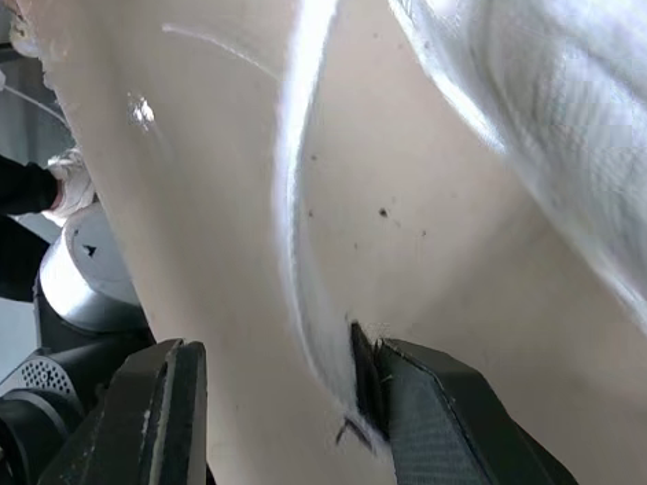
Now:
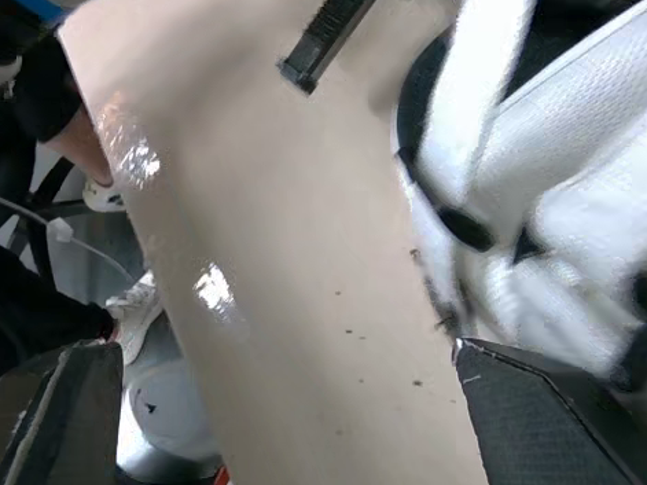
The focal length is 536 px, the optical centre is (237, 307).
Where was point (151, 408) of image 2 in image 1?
[91, 250]
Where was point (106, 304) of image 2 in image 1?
[48, 164]
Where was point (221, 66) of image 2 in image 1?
out of view
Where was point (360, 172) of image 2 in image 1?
out of view
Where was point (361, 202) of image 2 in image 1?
out of view
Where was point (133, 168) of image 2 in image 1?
out of view
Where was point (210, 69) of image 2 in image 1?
out of view
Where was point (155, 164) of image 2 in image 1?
out of view
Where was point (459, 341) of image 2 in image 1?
on the gripper
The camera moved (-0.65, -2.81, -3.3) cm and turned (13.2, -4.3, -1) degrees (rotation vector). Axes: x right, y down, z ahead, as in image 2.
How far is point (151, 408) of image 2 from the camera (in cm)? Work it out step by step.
Same point in image 1: (91, 250)
Lens distortion: small
Without the rotation = (91, 250) rotated by (-13.2, 4.3, 1) degrees = (133, 372)
Parallax in y = 372 - 408 = -36 px
Pixels from centre = 372 - 307 = 65 px
Depth = (focal length * move down - pixels from centre * move ahead) / parallax = (536 * (-2.81) - 65 * (-3.3)) / (-36) = (-1506.16 - (-214.5)) / (-36) = -1291.66 / (-36) = 35.9 cm
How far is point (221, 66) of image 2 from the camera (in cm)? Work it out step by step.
Same point in image 1: out of view, so can't triangulate
Estimated depth ~ 23.2 cm
